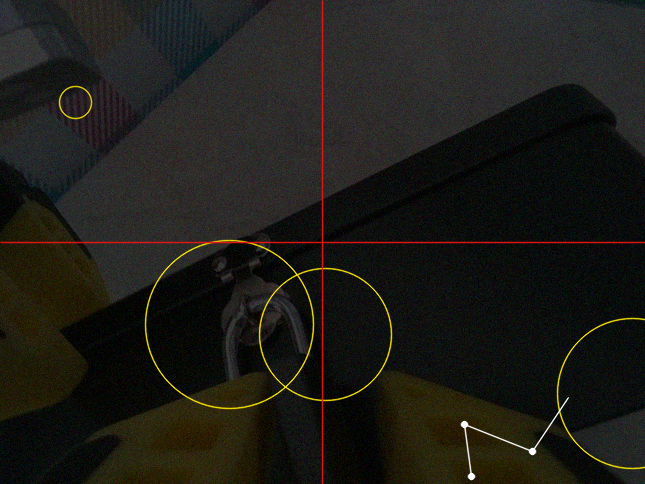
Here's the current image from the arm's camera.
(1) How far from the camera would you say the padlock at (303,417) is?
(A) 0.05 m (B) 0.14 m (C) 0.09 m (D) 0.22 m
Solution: (C) 0.09 m
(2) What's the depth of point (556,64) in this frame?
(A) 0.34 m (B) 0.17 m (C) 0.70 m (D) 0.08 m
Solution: (A) 0.34 m
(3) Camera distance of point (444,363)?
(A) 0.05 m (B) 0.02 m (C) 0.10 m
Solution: (C) 0.10 m
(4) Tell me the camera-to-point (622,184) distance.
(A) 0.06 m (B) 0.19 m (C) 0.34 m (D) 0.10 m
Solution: (D) 0.10 m
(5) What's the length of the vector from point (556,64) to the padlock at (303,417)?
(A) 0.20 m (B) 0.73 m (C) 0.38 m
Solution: (C) 0.38 m
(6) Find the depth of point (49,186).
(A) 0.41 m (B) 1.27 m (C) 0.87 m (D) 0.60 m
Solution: (D) 0.60 m
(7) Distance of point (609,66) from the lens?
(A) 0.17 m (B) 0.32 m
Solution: (B) 0.32 m
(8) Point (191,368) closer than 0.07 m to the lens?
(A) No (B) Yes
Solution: (A) No
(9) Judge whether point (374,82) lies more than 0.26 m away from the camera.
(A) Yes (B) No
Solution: (A) Yes
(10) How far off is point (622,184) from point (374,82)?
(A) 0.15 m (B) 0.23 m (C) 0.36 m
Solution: (C) 0.36 m
